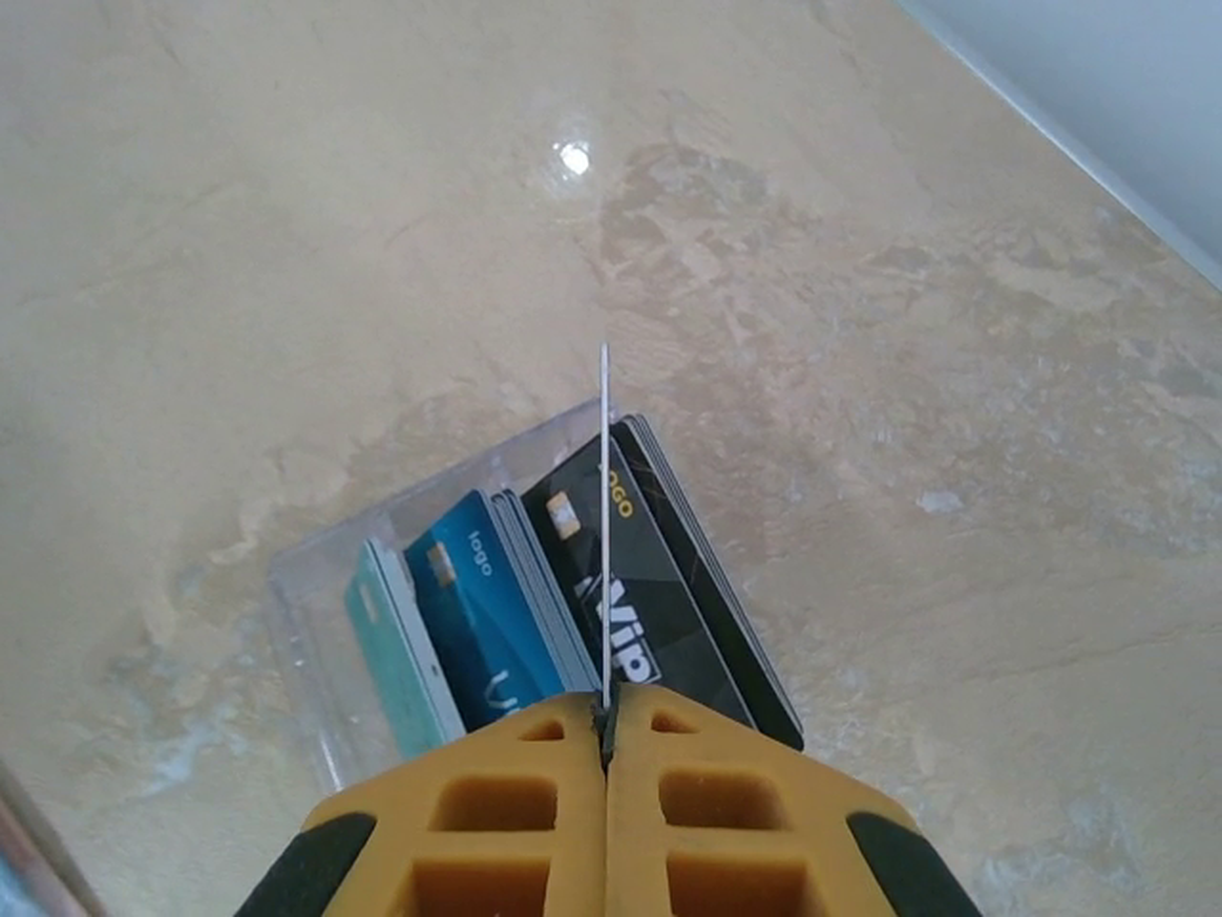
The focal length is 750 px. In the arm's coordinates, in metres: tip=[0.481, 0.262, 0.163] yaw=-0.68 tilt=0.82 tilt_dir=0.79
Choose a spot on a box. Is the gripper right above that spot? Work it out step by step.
Box: pixel (316, 583)
Spot straight below the gripper: (563, 727)
Offset right in the image ≈ -0.081 m
Offset up in the image ≈ 0.043 m
Image right, in the arm's axes = (cos(yaw), sin(yaw)) = (cos(-0.68), sin(-0.68)) = (0.778, -0.629)
Image up, in the arm's axes = (-sin(yaw), cos(yaw)) = (0.629, 0.778)
Move = offset right × image right + offset up × image up = -0.081 × (0.778, -0.629) + 0.043 × (0.629, 0.778) = (-0.036, 0.084) m
Goal = tip + move = (0.481, 0.262) + (-0.036, 0.084) = (0.445, 0.346) m
Length of the move = √((-0.036)² + 0.084²) = 0.091 m
Lined up (within 0.02 m)? 0.091 ≥ 0.02, so no
